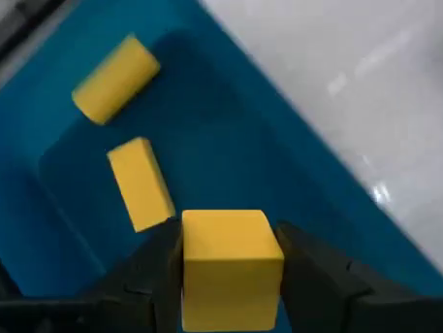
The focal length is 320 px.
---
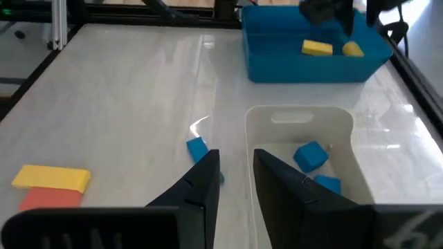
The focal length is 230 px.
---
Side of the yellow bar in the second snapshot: left.
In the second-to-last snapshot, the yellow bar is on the left.
